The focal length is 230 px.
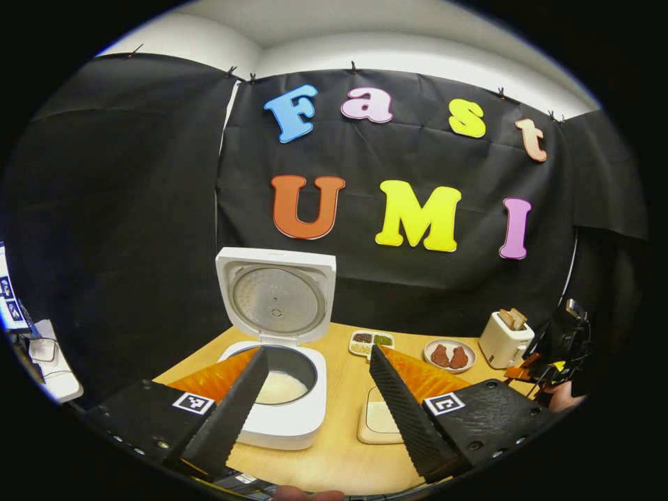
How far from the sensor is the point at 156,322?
62.9 centimetres

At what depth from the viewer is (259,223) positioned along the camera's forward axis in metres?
0.899

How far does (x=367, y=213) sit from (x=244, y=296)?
1.947 ft

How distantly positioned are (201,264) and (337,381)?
0.769m

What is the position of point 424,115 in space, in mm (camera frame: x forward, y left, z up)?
(708, -386, 644)

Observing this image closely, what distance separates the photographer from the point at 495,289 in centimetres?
74.7

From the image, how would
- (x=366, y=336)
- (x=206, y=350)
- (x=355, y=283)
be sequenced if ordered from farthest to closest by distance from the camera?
(x=355, y=283) > (x=366, y=336) > (x=206, y=350)

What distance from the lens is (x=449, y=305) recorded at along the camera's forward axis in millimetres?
819

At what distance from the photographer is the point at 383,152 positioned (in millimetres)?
791

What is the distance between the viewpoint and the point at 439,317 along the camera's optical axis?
832mm

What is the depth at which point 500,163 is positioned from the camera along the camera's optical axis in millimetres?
678

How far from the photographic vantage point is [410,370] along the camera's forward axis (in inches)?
4.10

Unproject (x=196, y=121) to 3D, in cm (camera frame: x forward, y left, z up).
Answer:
(65.9, 58.5, 63.8)

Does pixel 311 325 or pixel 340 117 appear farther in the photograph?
pixel 340 117

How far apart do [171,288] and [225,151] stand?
73.8cm

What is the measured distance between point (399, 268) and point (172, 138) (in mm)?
1090

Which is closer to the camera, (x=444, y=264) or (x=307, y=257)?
(x=307, y=257)
